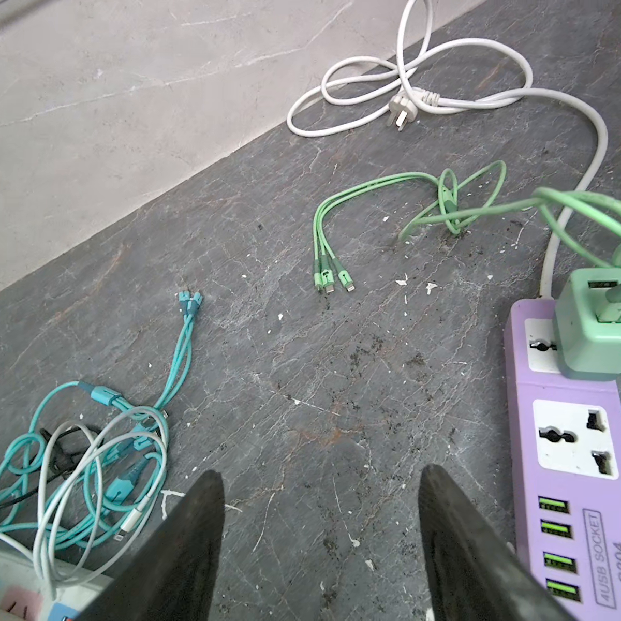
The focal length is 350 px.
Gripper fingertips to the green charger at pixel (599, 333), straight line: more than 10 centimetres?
yes

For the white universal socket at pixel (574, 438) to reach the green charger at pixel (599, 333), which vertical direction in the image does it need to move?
up

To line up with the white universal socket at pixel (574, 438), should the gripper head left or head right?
right

